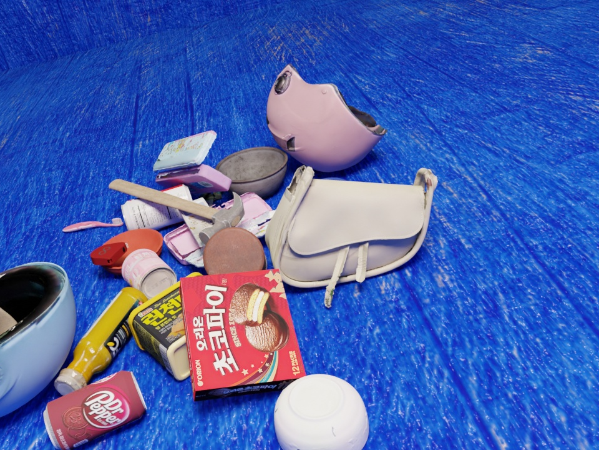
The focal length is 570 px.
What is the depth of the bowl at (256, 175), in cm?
113.9
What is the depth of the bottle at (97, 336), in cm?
82.4
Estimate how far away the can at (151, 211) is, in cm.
110.6
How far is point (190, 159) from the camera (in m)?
1.081
